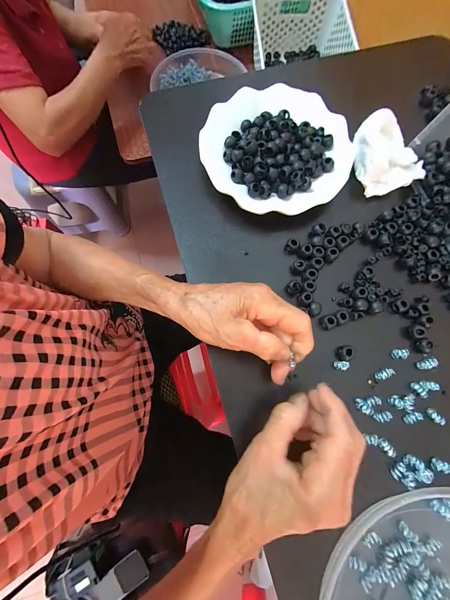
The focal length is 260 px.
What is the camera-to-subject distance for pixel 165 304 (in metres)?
0.24

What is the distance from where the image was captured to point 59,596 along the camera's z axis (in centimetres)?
50.0

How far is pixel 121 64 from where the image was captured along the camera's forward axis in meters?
0.53

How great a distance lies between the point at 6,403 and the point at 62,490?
9.3 centimetres

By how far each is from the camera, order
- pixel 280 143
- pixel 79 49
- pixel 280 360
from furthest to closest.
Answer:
pixel 79 49 → pixel 280 143 → pixel 280 360

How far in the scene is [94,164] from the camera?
0.75 metres

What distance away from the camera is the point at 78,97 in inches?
20.15

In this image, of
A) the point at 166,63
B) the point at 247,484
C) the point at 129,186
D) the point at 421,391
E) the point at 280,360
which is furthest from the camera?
the point at 129,186

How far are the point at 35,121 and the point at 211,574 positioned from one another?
0.71 meters

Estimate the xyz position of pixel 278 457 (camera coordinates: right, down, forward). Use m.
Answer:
(0.039, 0.116, 0.192)

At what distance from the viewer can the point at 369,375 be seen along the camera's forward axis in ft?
0.89

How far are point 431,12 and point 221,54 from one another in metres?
0.47

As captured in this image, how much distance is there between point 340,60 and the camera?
403 mm

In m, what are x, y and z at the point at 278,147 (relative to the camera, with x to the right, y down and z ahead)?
(0.063, -0.180, 0.307)

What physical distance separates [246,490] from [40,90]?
2.358 feet

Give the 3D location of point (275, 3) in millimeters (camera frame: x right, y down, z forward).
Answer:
(111, -647, 569)

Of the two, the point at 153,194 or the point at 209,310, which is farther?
the point at 153,194

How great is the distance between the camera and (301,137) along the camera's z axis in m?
0.31

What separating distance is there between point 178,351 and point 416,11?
903mm

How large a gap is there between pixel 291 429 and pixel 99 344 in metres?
0.23

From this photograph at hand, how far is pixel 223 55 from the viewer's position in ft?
2.14

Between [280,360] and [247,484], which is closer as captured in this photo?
[247,484]
